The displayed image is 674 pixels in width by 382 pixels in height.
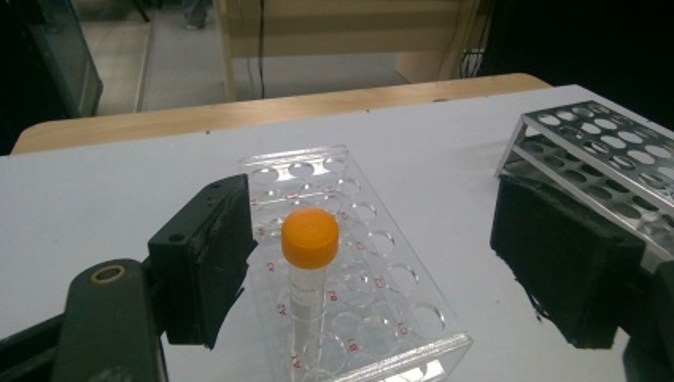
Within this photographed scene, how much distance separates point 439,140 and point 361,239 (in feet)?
0.837

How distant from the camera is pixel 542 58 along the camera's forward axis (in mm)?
1237

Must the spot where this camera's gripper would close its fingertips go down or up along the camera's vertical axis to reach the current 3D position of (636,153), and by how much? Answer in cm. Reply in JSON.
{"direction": "up", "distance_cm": 3.2}

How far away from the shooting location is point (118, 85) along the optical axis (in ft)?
6.438

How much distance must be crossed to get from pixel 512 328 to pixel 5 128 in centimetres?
143.7

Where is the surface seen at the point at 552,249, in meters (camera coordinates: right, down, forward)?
(0.048, 0.013, 0.077)

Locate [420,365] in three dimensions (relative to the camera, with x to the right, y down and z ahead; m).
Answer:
(0.035, 0.072, 0.143)

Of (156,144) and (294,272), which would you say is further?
(156,144)

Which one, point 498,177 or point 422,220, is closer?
point 422,220

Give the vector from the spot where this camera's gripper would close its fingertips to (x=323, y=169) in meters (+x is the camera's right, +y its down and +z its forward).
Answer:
(-0.019, -0.017, 0.123)

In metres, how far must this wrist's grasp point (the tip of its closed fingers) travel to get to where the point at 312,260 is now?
0.030

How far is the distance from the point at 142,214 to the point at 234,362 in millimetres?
154

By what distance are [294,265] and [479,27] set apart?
1869mm

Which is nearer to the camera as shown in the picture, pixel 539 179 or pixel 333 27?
pixel 539 179

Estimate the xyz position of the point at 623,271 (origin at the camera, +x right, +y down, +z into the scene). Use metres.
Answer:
(0.053, 0.015, 0.063)

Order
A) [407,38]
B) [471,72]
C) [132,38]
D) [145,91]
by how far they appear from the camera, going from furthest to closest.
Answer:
[132,38] → [145,91] → [471,72] → [407,38]

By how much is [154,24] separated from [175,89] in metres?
1.304

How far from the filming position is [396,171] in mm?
356

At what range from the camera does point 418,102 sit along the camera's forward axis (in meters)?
0.522

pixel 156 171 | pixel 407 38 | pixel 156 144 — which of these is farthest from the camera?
pixel 407 38

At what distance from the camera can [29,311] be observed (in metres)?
0.215

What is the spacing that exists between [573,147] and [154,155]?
1.249 feet

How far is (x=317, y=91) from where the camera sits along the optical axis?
6.529ft

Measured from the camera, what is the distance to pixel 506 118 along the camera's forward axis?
0.463 metres

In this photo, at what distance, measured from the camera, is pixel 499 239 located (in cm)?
9.5

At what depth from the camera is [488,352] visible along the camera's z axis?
0.218 m

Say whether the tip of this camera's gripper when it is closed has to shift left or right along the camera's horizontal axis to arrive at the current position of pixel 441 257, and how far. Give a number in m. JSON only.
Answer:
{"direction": "right", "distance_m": 0.073}
